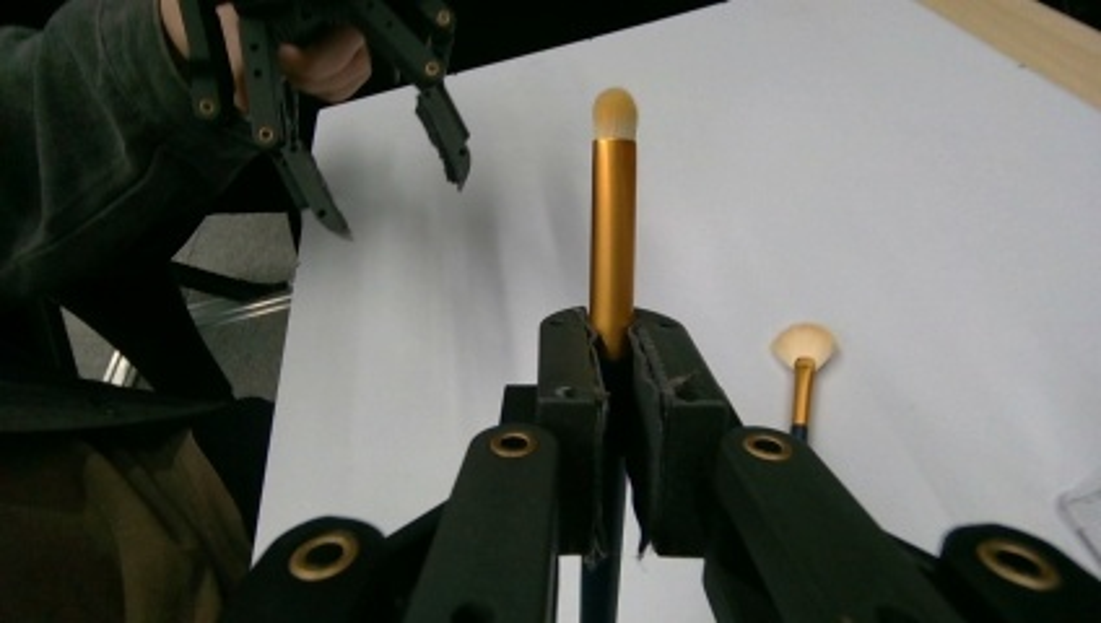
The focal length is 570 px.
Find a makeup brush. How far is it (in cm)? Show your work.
Pixel: (614, 110)
Opposite edges: (610, 359), (615, 89)
Apparent span = sqrt((615 - 610)^2 + (359 - 89)^2) = 270 px
Real span: about 4.5 cm
Distance = focal length * real span / apparent span = 570 * 4.5 / 270 = 9.5 cm
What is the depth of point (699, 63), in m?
0.449
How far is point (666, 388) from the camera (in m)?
0.077
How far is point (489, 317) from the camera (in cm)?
32.1
